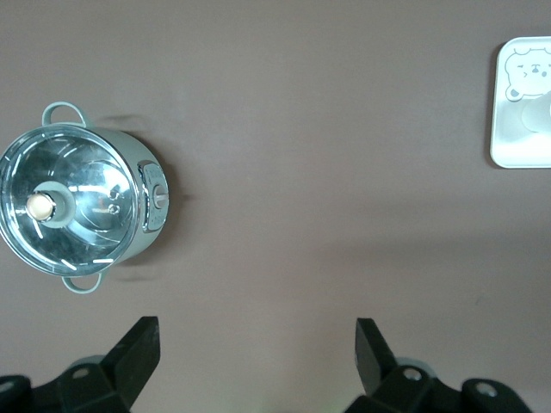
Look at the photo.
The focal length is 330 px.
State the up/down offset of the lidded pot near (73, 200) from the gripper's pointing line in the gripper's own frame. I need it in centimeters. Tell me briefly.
Jog 4.7 centimeters up.
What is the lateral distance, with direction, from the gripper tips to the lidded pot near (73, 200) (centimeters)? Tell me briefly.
29.4 centimeters to the left, more or less.
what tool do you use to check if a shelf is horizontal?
A spirit level
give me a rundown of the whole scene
A pale pot with a clear lid and two loop handles sits at the left on a plain greyish surface. A pale, rounded-corner item with a bear drawing is cut off by the right edge. Two black gripper fingers reach in from the bottom.
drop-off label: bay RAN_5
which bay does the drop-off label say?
The label says bay RAN_5.
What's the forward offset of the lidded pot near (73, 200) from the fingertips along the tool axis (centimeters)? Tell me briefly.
33.2 centimeters from the fingertips.
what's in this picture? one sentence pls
A view past two black gripper fingers onto a plain surface with a clear-lidded pot and a pale flat item with a bear face on it.
